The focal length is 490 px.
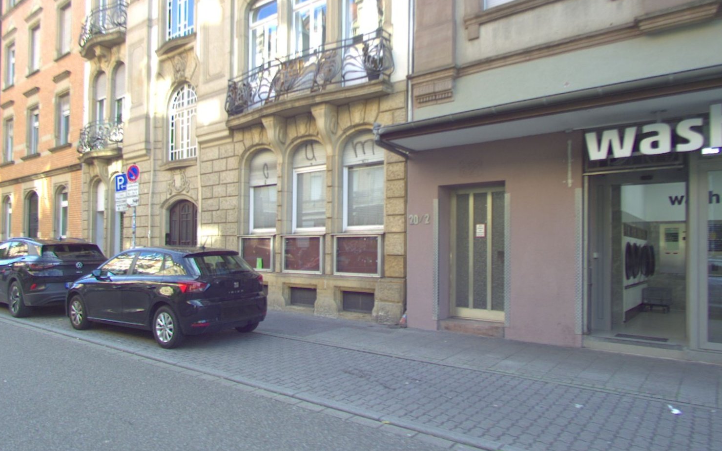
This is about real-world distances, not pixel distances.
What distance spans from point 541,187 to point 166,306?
5.67 meters

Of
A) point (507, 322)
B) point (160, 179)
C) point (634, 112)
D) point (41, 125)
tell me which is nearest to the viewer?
point (634, 112)

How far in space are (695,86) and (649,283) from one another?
645 centimetres

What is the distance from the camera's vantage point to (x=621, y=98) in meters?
5.91

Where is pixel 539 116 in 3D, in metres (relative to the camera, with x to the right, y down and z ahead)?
(2.31, -1.37, 6.62)

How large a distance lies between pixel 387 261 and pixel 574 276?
3.08 metres

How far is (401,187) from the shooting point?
885cm

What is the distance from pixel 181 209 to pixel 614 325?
35.1ft

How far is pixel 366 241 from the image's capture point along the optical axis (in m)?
9.34

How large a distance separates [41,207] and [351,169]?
14.8m

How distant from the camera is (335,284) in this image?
9471 millimetres

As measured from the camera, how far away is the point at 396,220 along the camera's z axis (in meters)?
8.85

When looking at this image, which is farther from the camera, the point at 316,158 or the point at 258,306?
the point at 316,158

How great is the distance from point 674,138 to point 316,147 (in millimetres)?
6351

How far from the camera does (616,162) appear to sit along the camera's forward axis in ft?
24.3

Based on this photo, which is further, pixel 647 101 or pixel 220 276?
pixel 220 276

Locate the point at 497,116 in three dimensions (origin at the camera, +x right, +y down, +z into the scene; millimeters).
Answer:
(1809, -1413, 6771)

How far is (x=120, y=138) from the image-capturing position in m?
14.6

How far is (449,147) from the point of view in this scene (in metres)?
8.16

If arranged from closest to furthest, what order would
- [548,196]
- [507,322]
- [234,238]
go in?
[548,196], [507,322], [234,238]

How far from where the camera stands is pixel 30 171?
62.0ft

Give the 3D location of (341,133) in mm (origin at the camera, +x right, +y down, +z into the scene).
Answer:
(-403, -1785, 9728)

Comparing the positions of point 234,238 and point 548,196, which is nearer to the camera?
point 548,196
